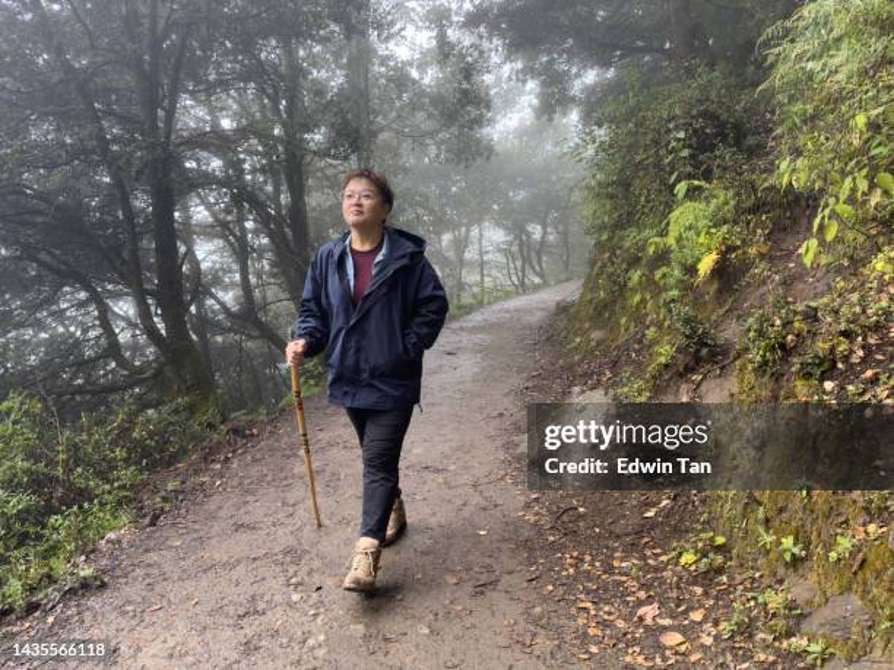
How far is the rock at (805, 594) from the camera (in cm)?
289.8
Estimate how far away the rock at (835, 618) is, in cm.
266.4
